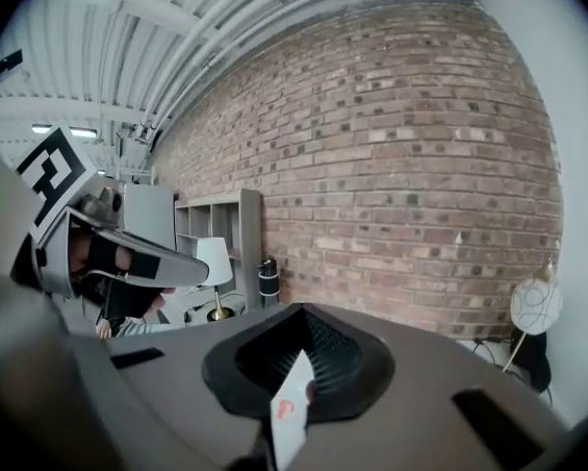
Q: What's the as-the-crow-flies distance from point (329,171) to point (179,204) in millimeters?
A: around 1144 mm
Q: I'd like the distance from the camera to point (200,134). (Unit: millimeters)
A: around 1138 mm
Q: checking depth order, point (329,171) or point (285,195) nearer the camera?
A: point (329,171)
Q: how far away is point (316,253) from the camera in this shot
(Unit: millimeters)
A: around 659 mm
